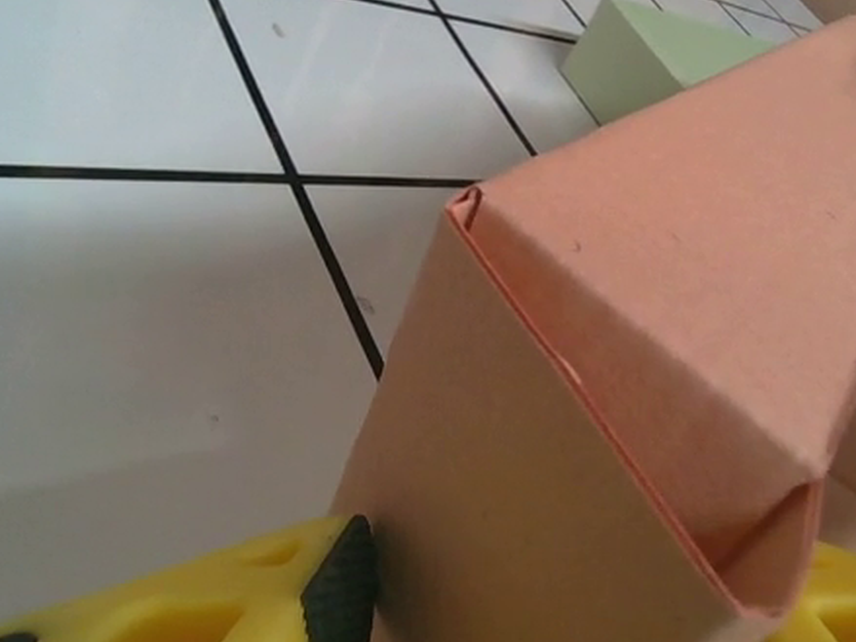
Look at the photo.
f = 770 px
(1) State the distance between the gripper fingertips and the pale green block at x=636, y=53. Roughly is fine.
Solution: 0.24 metres away.
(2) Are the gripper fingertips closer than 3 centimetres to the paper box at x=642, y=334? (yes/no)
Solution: no
